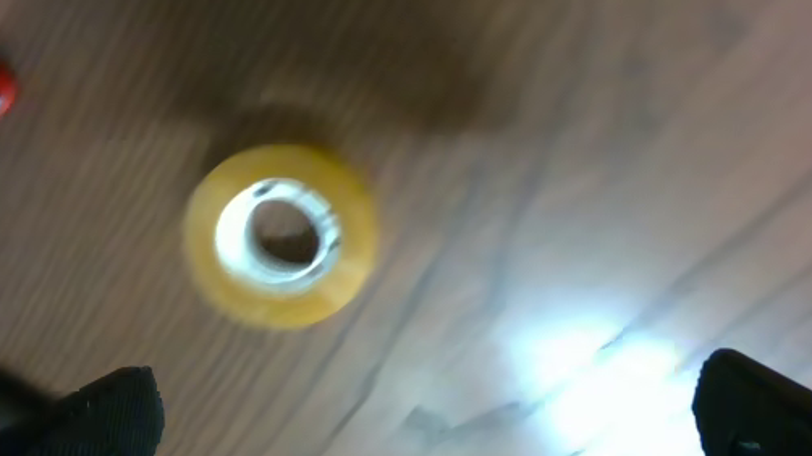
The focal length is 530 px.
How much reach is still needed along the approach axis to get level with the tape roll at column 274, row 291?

Looks like 2.5 in.

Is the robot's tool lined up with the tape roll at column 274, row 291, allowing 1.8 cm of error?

Nope.

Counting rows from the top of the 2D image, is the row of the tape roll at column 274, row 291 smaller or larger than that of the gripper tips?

The row number is smaller for the tape roll at column 274, row 291.

